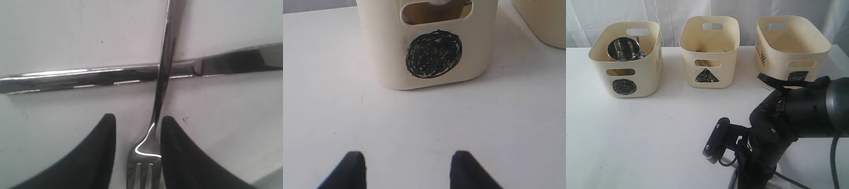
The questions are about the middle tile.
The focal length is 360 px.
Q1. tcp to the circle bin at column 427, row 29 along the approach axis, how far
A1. About 335mm, forward only.

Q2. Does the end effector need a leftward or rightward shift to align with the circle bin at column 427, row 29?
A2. Right.

